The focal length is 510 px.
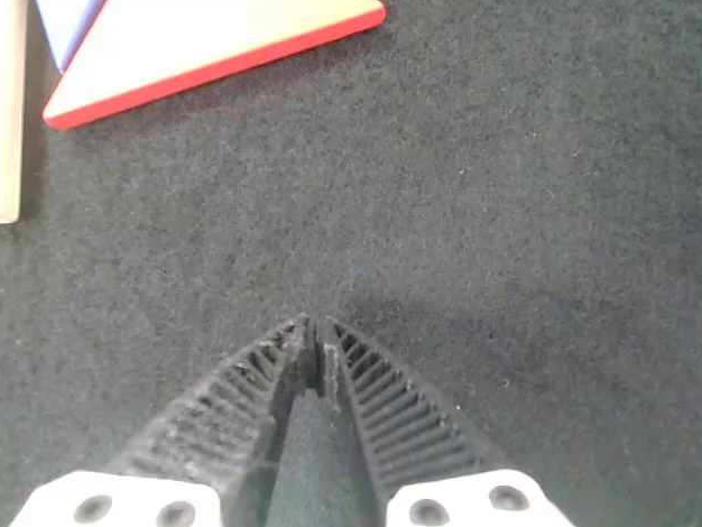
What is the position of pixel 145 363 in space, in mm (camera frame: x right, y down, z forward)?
(-56, 27, 140)

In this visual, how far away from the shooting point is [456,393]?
0.137 meters

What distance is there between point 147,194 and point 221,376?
0.217ft

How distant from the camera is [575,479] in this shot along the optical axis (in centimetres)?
13.5

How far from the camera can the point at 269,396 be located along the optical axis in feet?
0.319

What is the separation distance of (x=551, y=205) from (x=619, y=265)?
24 millimetres

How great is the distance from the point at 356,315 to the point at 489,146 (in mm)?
59

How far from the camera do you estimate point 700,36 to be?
14.1cm

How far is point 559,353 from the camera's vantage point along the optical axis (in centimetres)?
13.7

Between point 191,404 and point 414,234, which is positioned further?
point 414,234

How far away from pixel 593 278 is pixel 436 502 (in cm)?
8.8

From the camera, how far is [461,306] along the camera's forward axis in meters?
0.138

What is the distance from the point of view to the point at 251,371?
103 mm

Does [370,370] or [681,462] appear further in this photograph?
[681,462]

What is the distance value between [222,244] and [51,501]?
7.9 cm

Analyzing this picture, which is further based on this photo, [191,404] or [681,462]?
[681,462]

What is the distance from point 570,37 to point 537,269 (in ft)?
0.214

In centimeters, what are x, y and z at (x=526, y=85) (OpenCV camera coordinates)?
(4.8, -4.9, 14.1)

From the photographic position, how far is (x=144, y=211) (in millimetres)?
141

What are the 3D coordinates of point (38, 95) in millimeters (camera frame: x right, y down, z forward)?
(-89, -48, 144)

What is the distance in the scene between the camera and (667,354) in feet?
0.446
